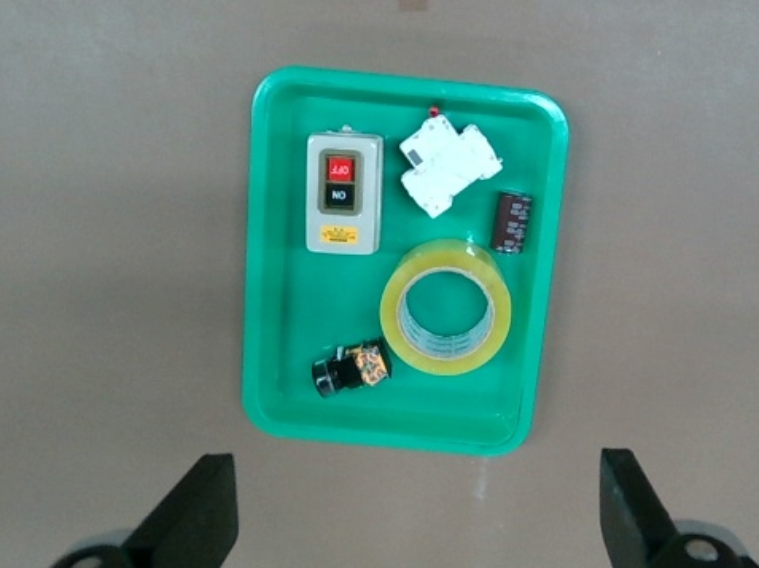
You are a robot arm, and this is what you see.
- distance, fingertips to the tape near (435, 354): 37.2 cm
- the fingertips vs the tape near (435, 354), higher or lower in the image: lower
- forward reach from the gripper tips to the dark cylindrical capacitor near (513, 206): 36.5 cm
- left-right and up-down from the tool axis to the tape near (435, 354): 1.2 cm to the left, then 7.7 cm down
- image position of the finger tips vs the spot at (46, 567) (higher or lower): higher
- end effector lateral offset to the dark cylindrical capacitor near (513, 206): 5.5 cm to the right
